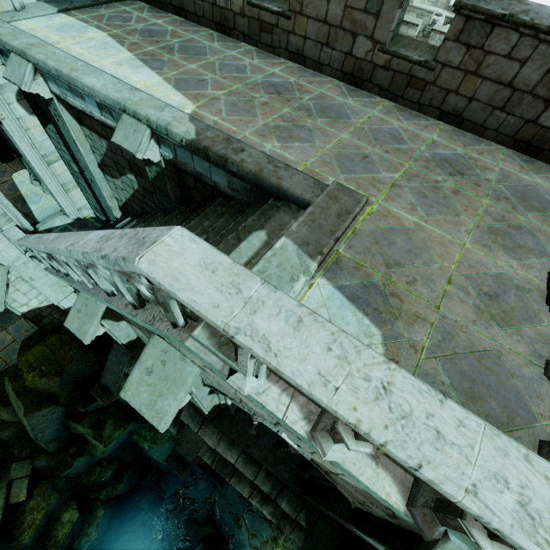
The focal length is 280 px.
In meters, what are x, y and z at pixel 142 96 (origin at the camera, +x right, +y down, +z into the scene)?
(-2.28, -3.06, 4.72)

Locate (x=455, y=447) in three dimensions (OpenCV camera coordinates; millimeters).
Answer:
(789, 751, 1199)

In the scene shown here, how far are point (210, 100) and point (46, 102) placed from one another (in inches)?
173

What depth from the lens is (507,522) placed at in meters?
1.07

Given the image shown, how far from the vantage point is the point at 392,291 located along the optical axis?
3137mm

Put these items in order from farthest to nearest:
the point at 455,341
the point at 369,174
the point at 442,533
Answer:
the point at 369,174
the point at 455,341
the point at 442,533

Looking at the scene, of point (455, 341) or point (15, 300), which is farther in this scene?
point (15, 300)

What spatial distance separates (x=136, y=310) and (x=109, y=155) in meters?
5.33

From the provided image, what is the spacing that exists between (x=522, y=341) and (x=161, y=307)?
3742 mm

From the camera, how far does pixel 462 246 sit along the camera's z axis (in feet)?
12.0

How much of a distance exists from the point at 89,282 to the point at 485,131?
26.0 ft

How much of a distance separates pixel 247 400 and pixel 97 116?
6.17 m

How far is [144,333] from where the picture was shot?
6.12 m

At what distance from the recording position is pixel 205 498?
58.1ft

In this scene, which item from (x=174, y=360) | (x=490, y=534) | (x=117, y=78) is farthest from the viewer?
(x=117, y=78)

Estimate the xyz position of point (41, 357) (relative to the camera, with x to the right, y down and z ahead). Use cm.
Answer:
(-860, 302, 1013)

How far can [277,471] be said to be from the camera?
6449mm

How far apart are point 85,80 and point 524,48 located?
23.8ft

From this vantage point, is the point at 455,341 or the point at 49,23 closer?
the point at 455,341

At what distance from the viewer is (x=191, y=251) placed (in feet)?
5.33

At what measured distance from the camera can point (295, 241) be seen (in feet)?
10.7

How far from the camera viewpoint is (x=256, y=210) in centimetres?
442

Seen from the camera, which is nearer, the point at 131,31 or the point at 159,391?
the point at 159,391
